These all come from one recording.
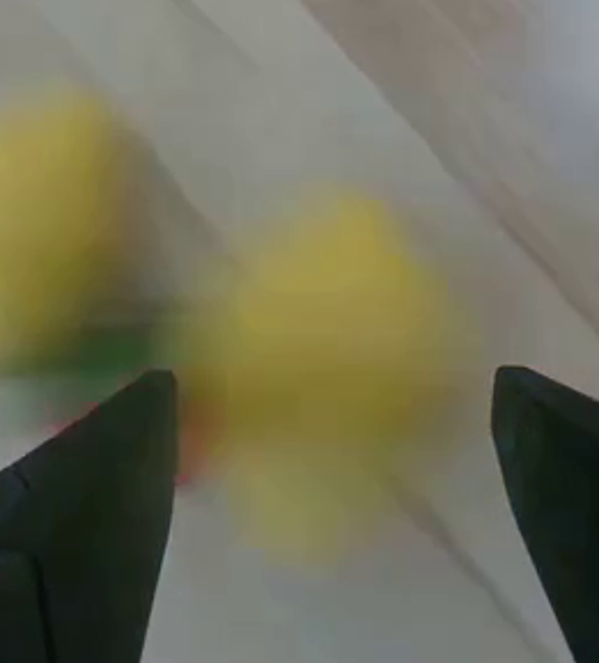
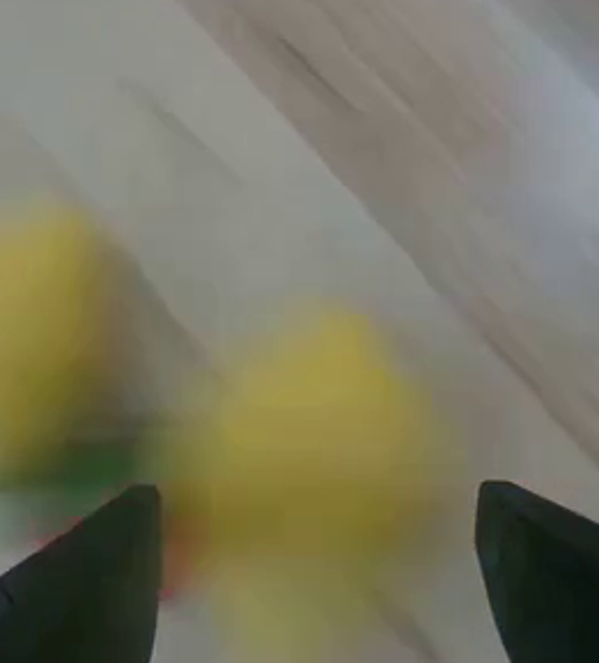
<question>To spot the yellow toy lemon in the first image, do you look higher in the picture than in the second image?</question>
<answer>yes</answer>
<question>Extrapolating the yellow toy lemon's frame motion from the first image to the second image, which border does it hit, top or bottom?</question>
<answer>bottom</answer>
